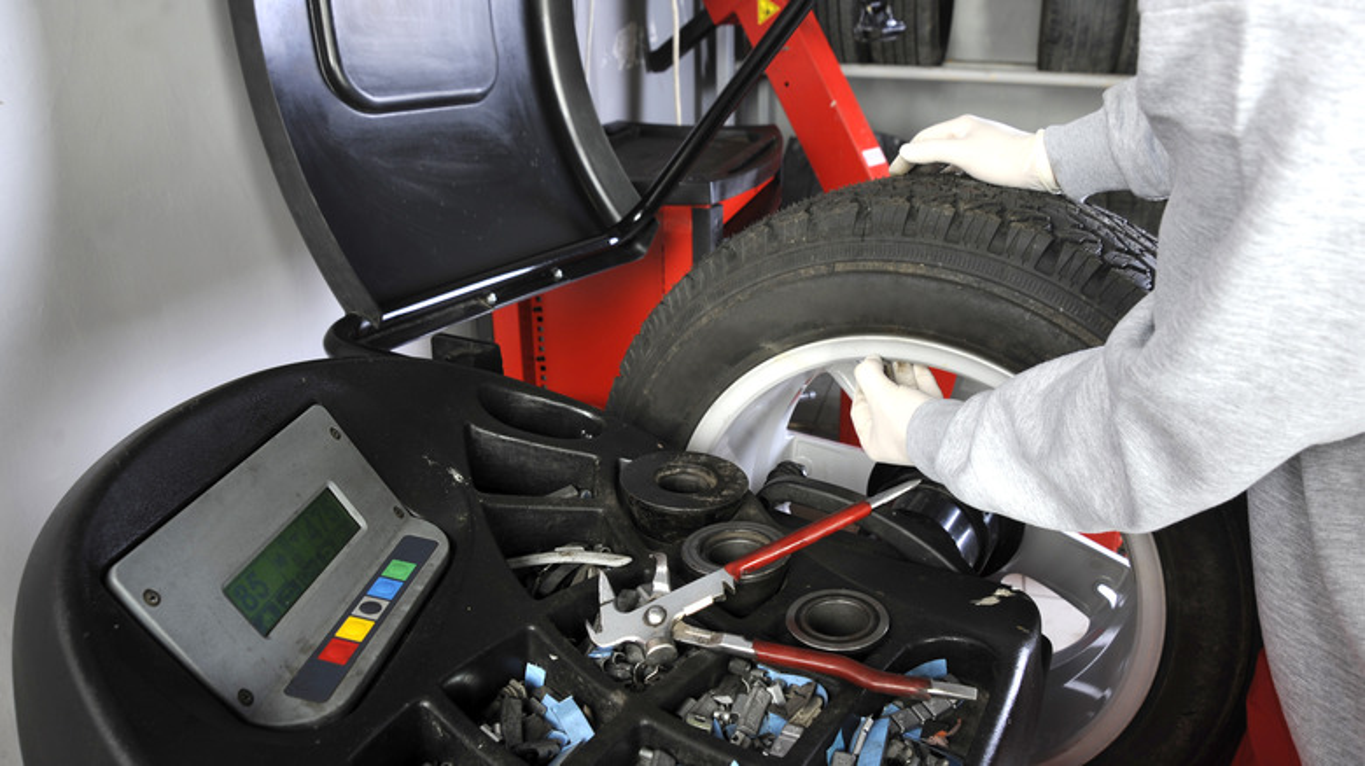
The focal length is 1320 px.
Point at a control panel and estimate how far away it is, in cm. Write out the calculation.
Position in the image: (286, 577)
Endpoints: (177, 654), (394, 497)
Apparent size = √((394 - 177)² + (654 - 497)²) = 268 px
Real size ≈ 15.5 cm
Depth = focal length × real size / apparent size = 1320 × 15.5 / 268 = 76.3 cm
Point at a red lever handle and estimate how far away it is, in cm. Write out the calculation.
Position in the image: (842, 670)
Endpoints: (755, 647), (928, 691)
Apparent size = √((928 - 755)² + (691 - 647)²) = 179 px
Real size ≈ 10.2 cm
Depth = focal length × real size / apparent size = 1320 × 10.2 / 179 = 75.2 cm
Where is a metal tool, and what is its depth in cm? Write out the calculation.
Position in the image: (721, 581)
Endpoints: (602, 605), (973, 689)
Apparent size = √((973 - 602)² + (689 - 605)²) = 380 px
Real size ≈ 22.7 cm
Depth = focal length × real size / apparent size = 1320 × 22.7 / 380 = 78.9 cm
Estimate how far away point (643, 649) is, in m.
0.777
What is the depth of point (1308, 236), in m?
0.568
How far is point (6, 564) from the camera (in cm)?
91.3
